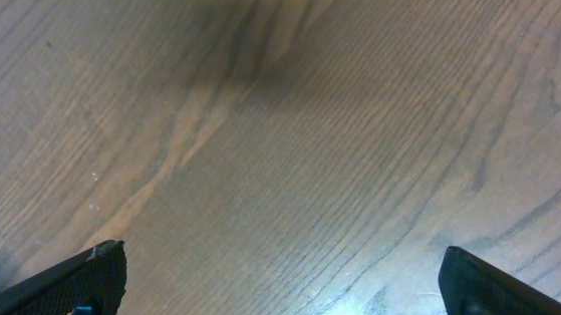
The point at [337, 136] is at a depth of 10.0 in.
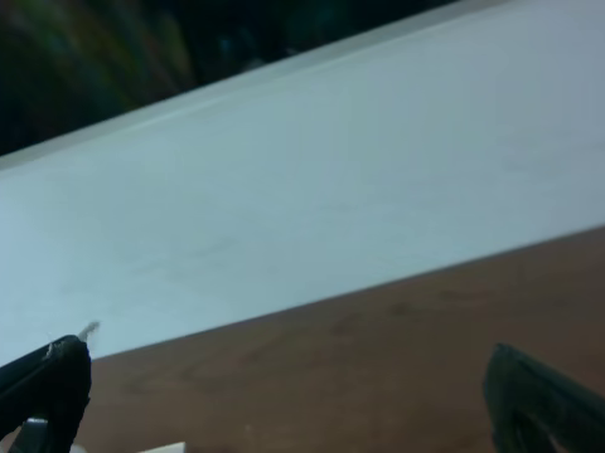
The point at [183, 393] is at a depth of 22.2 in.
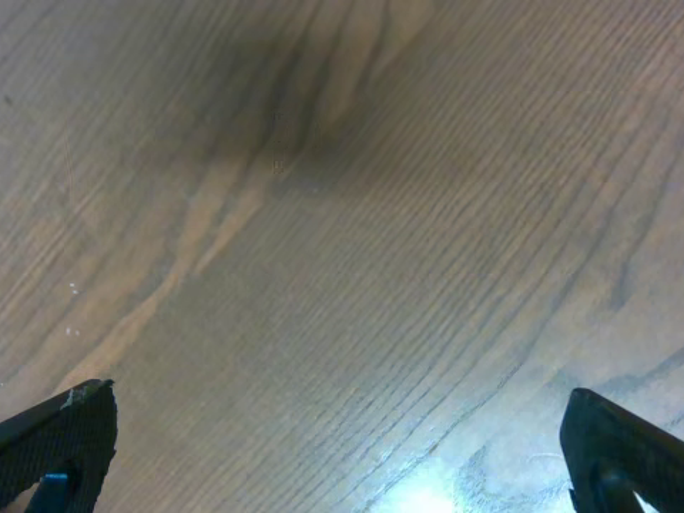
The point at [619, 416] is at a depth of 3.1 in.
